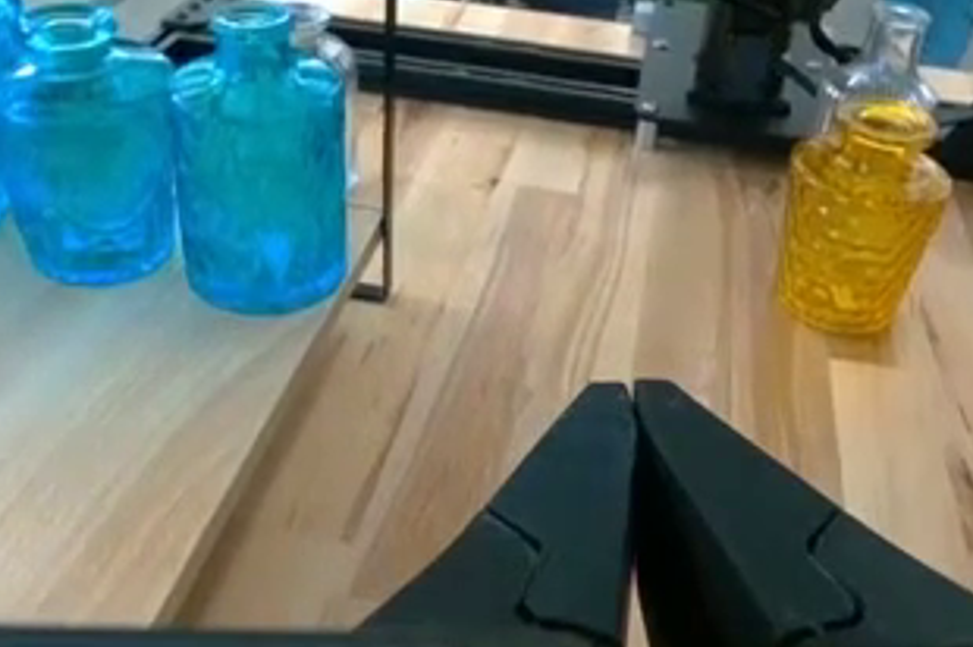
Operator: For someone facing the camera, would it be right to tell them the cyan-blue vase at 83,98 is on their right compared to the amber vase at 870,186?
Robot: Yes
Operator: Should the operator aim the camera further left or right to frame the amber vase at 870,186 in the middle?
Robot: Right
